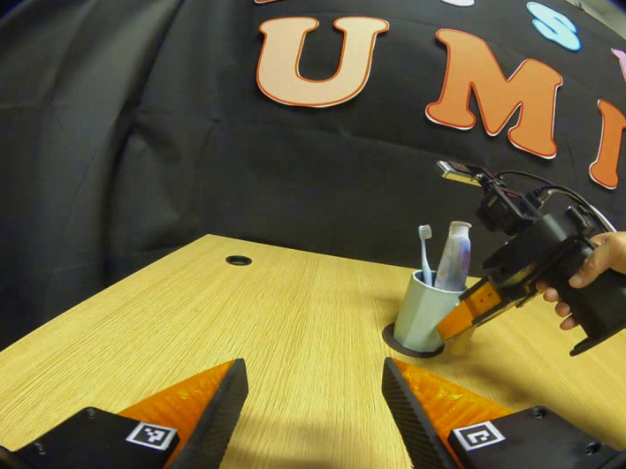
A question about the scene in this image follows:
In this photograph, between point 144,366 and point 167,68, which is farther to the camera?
point 167,68

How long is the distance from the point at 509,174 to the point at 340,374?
2.292ft

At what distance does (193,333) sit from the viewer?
335mm

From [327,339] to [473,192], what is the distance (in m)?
0.565

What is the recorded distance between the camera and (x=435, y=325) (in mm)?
349

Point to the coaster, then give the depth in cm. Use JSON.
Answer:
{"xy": [393, 342], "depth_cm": 38.5}

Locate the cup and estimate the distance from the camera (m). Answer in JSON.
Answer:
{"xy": [424, 311], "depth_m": 0.351}

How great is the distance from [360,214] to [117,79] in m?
0.717

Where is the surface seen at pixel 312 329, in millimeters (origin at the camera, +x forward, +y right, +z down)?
(402, -1, 160)

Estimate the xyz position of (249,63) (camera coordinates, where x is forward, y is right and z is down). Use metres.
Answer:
(0.614, -0.169, -0.522)

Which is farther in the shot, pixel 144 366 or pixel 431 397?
pixel 144 366

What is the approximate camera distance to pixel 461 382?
11.38 inches

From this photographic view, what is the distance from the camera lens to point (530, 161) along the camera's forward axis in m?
0.583

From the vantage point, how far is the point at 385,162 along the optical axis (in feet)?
2.158

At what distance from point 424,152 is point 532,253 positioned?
499 mm

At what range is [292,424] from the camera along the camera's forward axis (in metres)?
0.215

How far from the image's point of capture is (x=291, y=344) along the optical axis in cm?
35.5

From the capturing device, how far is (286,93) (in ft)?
2.079

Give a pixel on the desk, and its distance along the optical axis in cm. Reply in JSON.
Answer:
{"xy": [280, 317], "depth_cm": 42.0}

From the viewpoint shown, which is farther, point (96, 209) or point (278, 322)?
point (96, 209)
